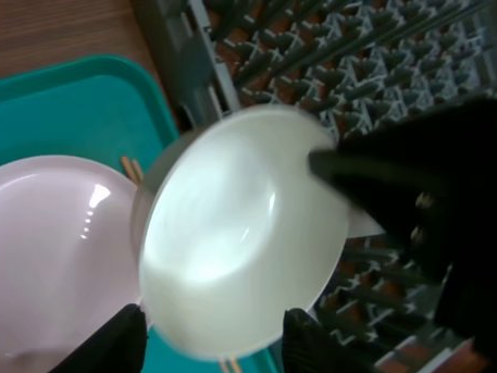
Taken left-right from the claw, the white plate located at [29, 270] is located 0.16 metres left.
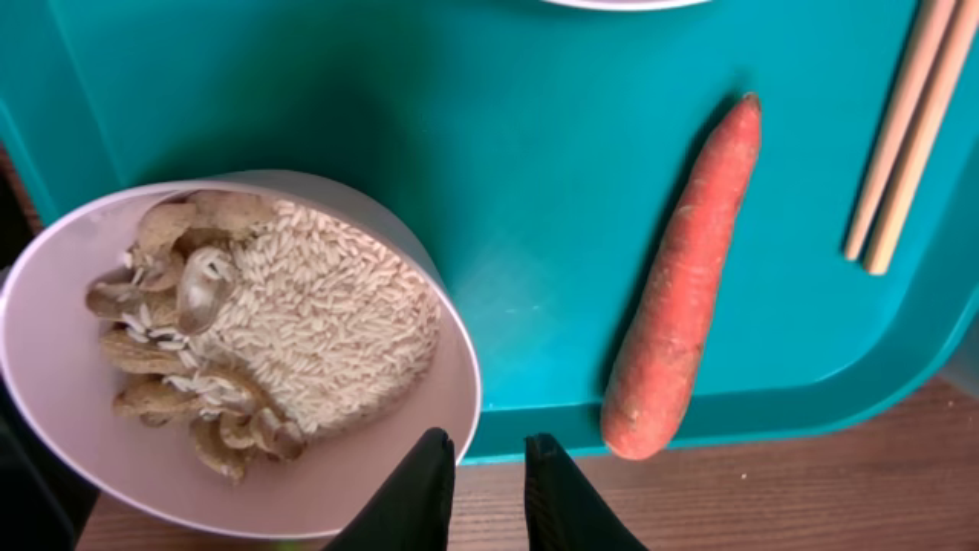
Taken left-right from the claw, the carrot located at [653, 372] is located 0.06 metres right.
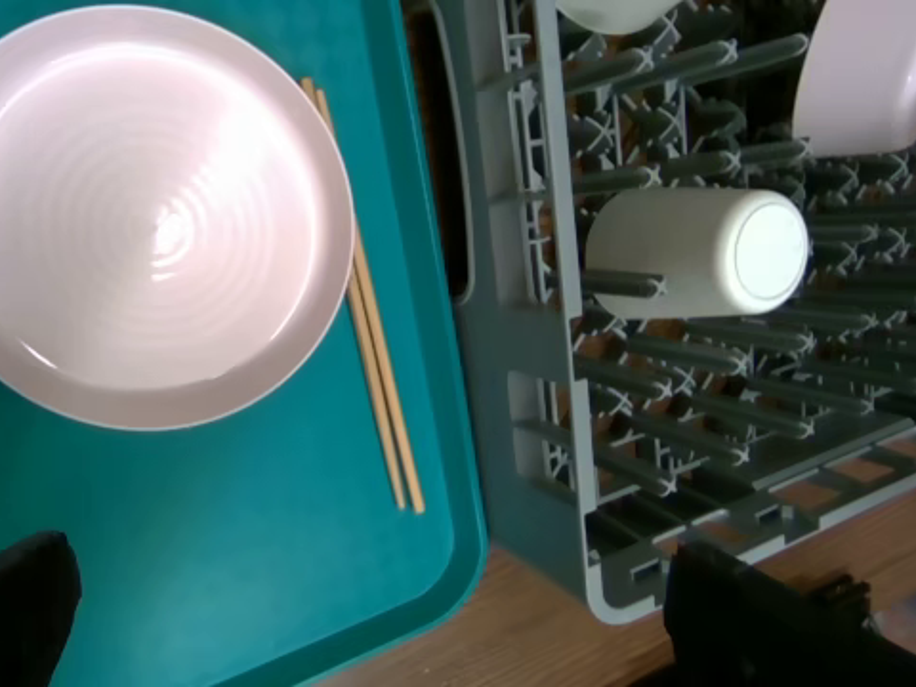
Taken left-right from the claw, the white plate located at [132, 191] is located 0.11 metres left.
